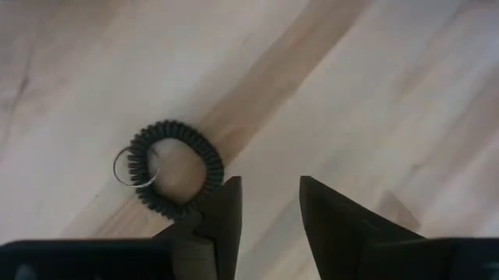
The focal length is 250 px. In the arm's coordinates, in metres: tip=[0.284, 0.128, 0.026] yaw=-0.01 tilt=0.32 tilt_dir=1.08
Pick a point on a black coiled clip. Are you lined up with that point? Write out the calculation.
Black coiled clip: pixel (170, 173)
Spot straight below the gripper: (257, 170)
Offset right in the image ≈ -0.050 m
Offset up in the image ≈ 0.000 m
Image right, in the arm's axes = (cos(yaw), sin(yaw)) = (cos(-0.01), sin(-0.01)) = (1.000, -0.010)
Image up, in the arm's axes = (-sin(yaw), cos(yaw)) = (0.010, 1.000)
Move = offset right × image right + offset up × image up = -0.050 × (1.000, -0.010) + 0.000 × (0.010, 1.000) = (-0.050, 0.001) m
Goal = tip + move = (0.284, 0.128) + (-0.050, 0.001) = (0.234, 0.129) m
Distance to move = √((-0.050)² + 0.001²) = 0.050 m
Lined up (within 0.02 m)? 0.050 ≥ 0.02, so no
